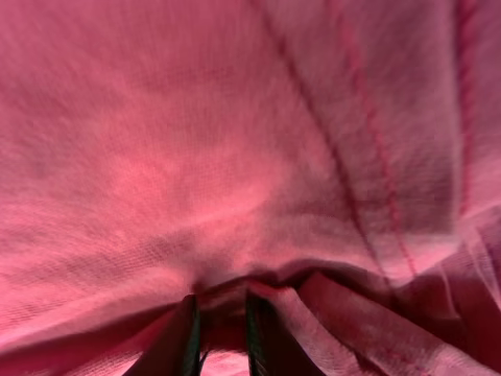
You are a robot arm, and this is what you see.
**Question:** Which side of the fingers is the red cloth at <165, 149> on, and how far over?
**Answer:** My estimate is 1.2 centimetres to the left.

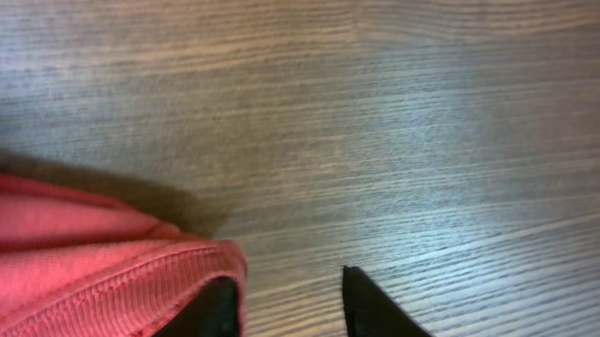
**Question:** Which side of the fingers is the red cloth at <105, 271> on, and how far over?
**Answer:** My estimate is 7.7 centimetres to the left.

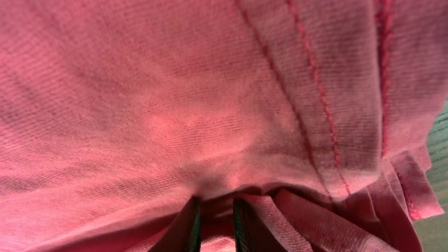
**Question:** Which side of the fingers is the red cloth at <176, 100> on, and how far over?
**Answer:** My estimate is 1.2 centimetres to the left.

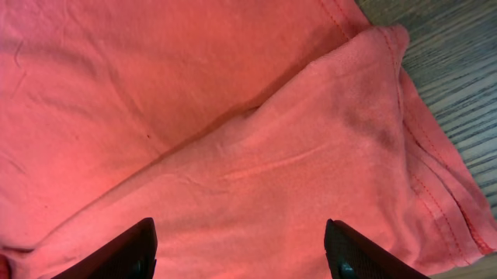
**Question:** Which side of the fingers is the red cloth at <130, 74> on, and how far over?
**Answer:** My estimate is 8.8 centimetres to the left.

